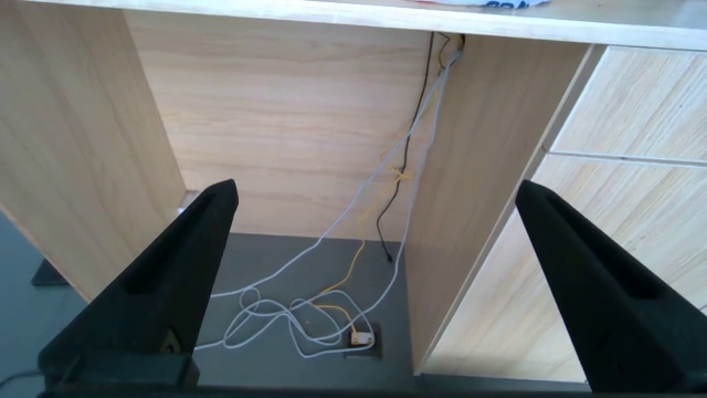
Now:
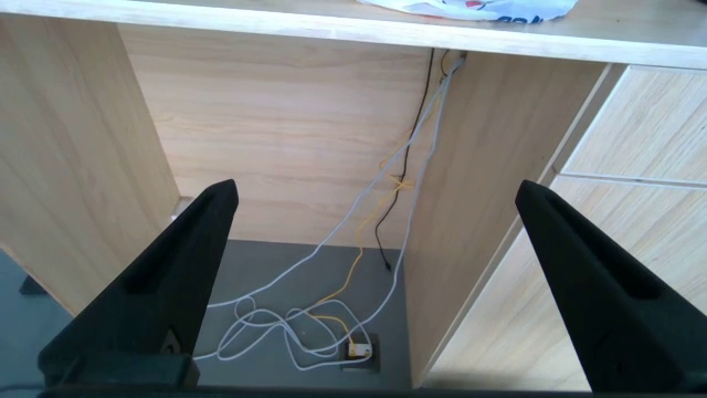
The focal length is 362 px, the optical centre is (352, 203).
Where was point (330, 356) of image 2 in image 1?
[334, 344]
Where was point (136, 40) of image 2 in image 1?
[144, 35]
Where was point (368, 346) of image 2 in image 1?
[370, 334]
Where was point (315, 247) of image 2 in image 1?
[317, 239]
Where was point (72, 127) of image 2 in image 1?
[85, 118]
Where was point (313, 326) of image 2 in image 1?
[316, 316]
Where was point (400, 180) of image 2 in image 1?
[401, 172]
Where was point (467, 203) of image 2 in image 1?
[464, 189]
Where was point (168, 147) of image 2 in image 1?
[175, 141]
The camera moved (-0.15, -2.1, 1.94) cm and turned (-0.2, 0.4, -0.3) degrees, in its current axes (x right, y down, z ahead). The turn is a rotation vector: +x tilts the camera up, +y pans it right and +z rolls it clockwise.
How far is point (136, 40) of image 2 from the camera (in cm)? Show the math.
Match in image 1: (144, 35)
Lens distortion: small
Without the rotation = (144, 35) rotated by (0.2, -0.4, 0.3) degrees = (141, 32)
Disparity in y = 32 - 40 = -8 px, too small to triangulate
Depth by eye ≈ 55.8 cm
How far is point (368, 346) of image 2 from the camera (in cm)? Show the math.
Match in image 1: (370, 334)
Lens distortion: small
Without the rotation = (370, 334) rotated by (0.2, -0.4, 0.3) degrees = (367, 333)
Disparity in y = 333 - 346 = -13 px
Pixels from centre = 333 - 203 = 130 px
Depth = (focal length · move down - pixels from centre · move ahead) / disparity = (362 · (-2.1) - 130 · 1.94) / (-13) = (-760.2 - 252.2) / (-13) = -1012.4 / (-13) = 77.9 cm
